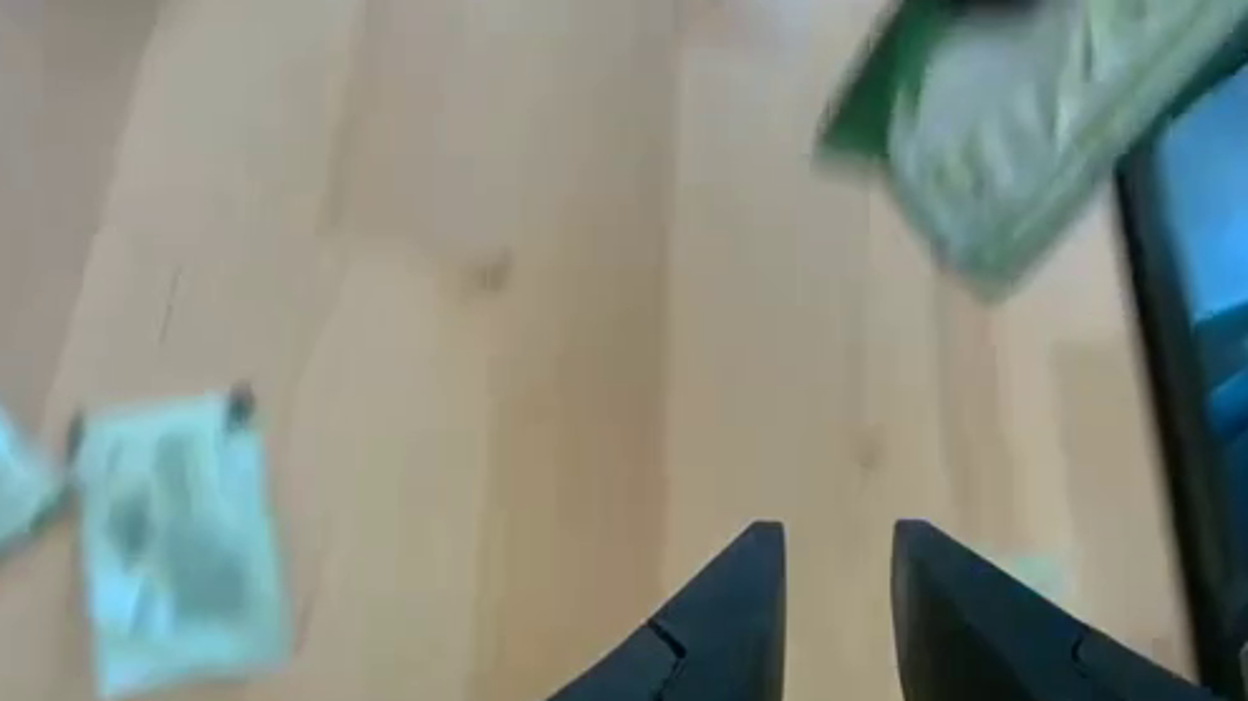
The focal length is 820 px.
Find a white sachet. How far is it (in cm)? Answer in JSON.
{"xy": [182, 561], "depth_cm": 17.6}
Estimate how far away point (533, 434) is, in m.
0.215
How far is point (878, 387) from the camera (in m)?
0.261
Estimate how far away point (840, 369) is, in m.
0.258
